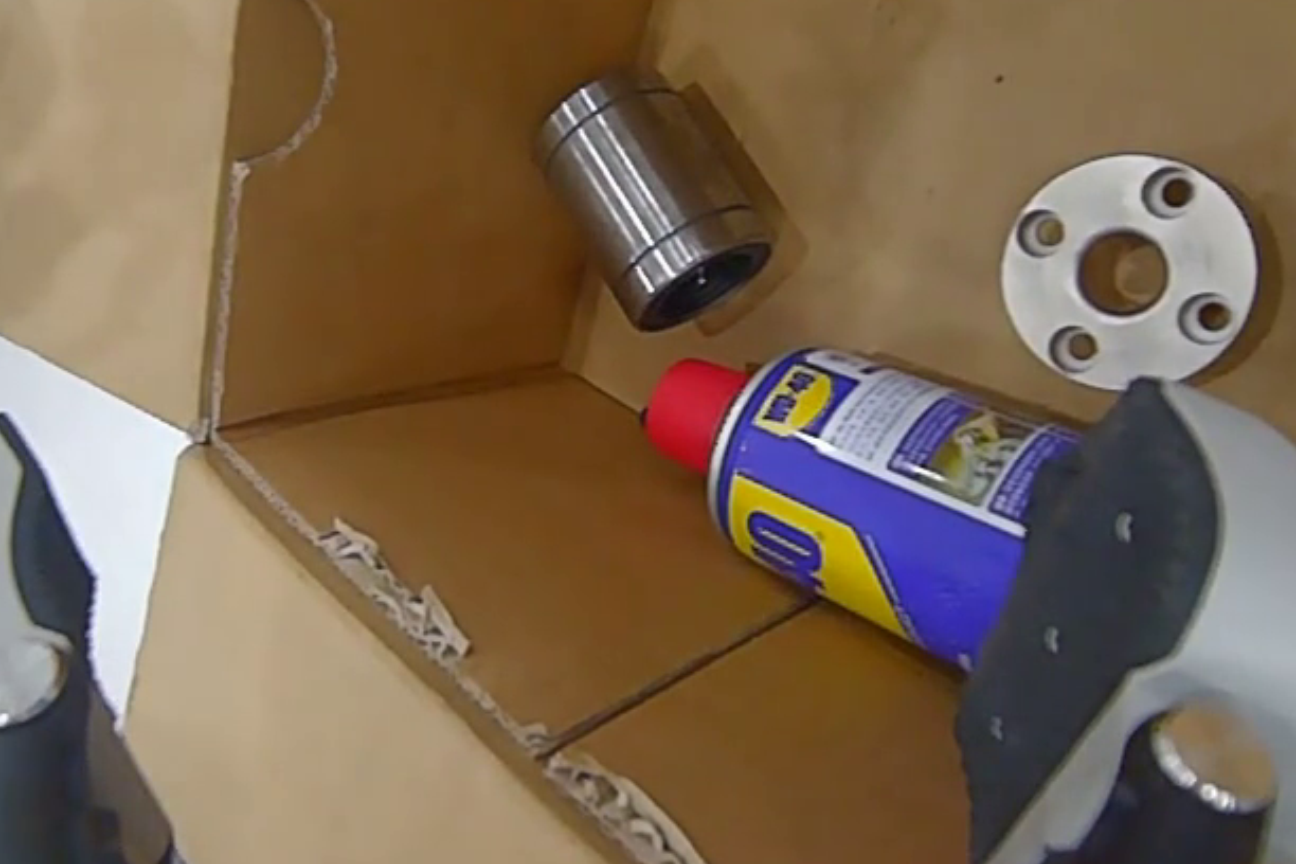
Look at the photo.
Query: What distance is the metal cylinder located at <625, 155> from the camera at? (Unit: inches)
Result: 12.5 in
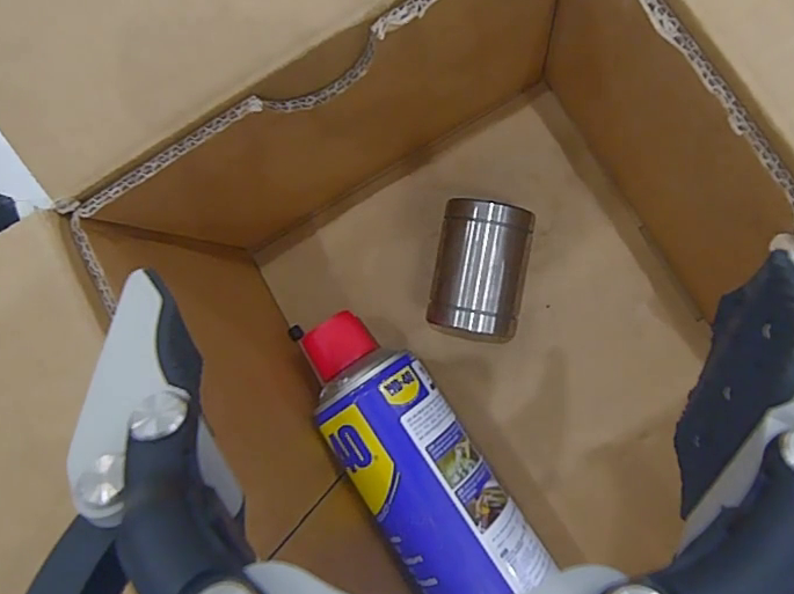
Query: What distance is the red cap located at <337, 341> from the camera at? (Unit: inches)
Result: 11.7 in
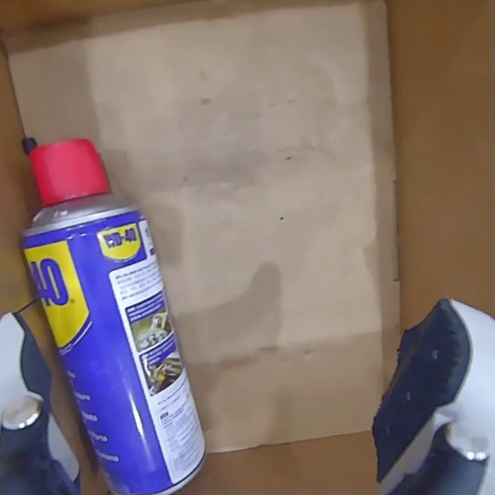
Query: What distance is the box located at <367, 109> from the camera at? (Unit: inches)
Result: 8.5 in
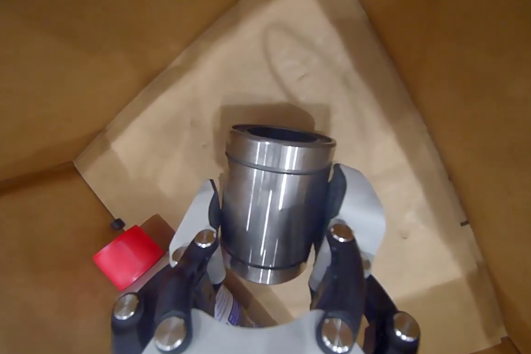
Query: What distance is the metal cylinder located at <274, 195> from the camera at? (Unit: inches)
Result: 3.4 in
